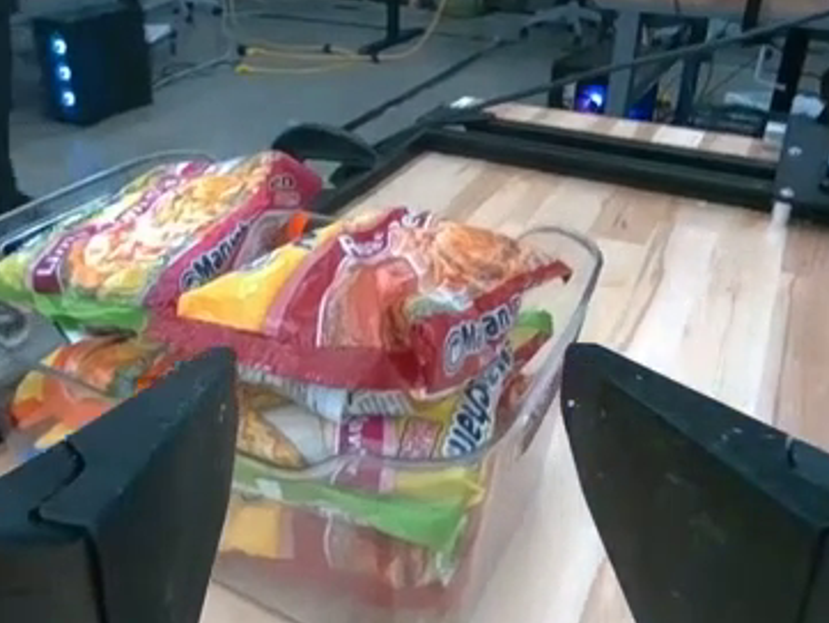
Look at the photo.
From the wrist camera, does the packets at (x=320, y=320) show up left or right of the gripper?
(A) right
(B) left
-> B
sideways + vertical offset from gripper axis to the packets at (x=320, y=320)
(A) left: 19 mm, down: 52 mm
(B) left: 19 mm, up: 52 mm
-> A
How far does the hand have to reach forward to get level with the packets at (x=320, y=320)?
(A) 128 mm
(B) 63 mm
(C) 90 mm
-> A
